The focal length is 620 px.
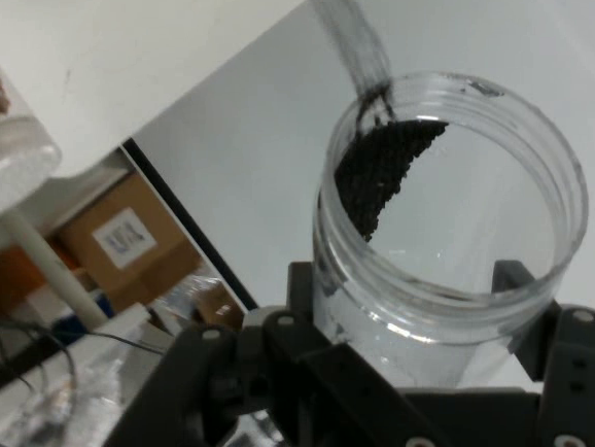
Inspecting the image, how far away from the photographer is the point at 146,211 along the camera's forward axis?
128.8 cm

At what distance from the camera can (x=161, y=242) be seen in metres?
1.296

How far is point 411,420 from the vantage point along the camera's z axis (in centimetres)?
9.7

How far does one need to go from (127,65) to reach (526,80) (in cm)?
57.8

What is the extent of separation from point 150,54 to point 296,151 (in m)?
0.417

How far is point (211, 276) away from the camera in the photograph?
4.702 feet

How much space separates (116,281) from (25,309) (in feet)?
0.607

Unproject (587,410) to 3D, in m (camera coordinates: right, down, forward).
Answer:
(0.048, 0.031, 0.103)

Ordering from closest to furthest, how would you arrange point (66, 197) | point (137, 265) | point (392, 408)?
1. point (392, 408)
2. point (66, 197)
3. point (137, 265)

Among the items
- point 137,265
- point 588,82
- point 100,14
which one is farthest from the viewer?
point 137,265

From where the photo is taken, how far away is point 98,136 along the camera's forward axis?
726 millimetres

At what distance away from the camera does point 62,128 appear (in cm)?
63.6

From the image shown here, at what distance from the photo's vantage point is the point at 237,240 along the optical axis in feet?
3.500

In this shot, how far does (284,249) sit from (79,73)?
0.555 meters

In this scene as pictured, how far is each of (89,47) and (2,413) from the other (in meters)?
0.503

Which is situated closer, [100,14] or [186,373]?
[186,373]

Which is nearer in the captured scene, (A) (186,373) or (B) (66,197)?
(A) (186,373)

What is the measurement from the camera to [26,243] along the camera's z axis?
44.13 inches

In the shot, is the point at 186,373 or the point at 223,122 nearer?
the point at 186,373

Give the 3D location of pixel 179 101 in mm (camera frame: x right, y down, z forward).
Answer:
(-201, -209, 1065)

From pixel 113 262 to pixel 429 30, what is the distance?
79.5 centimetres

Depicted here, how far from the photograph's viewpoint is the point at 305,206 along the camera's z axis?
1.021m

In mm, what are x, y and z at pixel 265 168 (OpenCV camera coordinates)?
(-53, -91, 1022)
